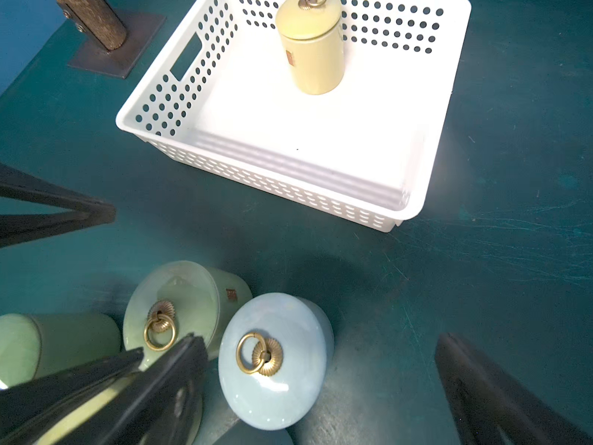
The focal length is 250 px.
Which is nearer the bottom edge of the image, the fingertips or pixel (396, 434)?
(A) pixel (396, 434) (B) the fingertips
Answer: (A) pixel (396, 434)
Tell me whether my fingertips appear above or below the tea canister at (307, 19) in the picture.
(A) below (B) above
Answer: (A) below
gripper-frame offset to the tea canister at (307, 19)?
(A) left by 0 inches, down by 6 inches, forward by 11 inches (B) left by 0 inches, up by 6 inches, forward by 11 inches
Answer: (B) left by 0 inches, up by 6 inches, forward by 11 inches
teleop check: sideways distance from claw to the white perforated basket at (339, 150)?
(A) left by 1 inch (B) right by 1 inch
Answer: (B) right by 1 inch
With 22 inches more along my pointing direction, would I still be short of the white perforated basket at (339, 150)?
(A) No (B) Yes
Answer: (A) No
